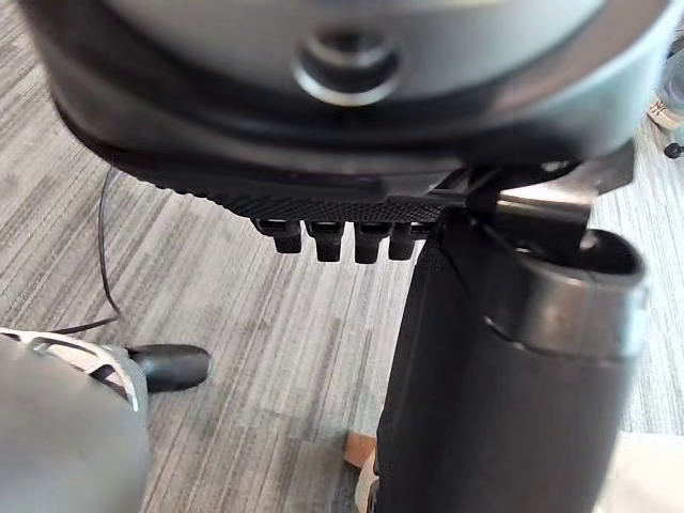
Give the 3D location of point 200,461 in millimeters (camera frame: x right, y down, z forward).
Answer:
(-239, 284, 492)

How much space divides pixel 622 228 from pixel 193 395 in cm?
129.8

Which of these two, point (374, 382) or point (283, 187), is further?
point (374, 382)

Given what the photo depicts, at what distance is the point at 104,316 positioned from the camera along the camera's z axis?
0.501m

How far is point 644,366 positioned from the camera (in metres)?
0.931

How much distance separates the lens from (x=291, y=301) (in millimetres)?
612

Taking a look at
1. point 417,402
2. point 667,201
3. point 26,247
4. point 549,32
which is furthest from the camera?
point 667,201

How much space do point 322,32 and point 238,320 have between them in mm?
576

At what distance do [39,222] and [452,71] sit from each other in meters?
0.694

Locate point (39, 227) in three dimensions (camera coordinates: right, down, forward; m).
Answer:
(-0.503, -0.076, 0.502)

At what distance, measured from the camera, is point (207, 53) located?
0.044 metres

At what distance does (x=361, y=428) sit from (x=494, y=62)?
630 millimetres

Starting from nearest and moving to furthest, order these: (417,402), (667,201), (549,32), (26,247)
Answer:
(549,32), (417,402), (26,247), (667,201)

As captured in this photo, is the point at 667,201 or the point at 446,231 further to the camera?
the point at 667,201

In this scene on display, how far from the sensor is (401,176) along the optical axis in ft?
0.182

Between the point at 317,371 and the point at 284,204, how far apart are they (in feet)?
1.827

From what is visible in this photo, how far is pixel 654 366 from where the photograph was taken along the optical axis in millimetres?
944

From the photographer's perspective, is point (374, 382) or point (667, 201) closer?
point (374, 382)

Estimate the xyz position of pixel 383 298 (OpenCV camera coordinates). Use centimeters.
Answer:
(5.7, 5.1, 68.6)

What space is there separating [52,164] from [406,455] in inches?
28.86

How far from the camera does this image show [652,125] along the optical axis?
1305 mm

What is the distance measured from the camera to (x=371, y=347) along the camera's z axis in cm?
64.6

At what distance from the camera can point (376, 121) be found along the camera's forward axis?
0.161 feet
